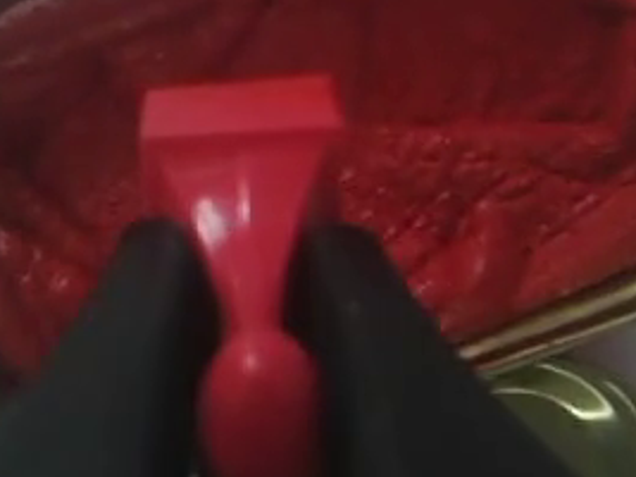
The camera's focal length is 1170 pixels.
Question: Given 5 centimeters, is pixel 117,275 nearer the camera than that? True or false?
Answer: False.

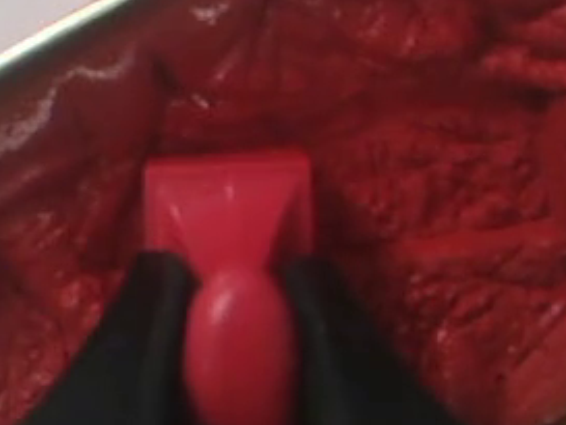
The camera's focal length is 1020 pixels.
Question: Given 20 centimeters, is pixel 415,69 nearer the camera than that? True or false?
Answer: True.

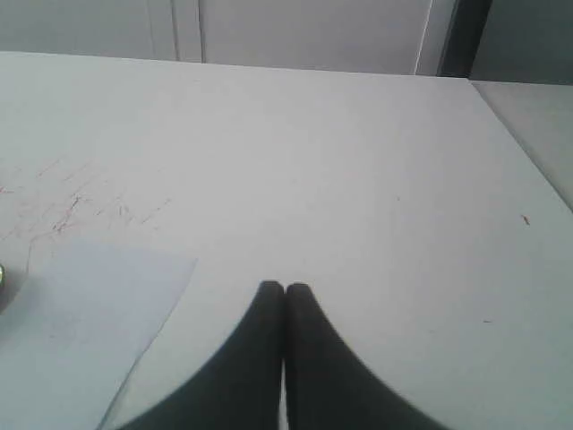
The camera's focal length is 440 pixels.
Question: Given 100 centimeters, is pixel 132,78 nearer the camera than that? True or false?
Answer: True.

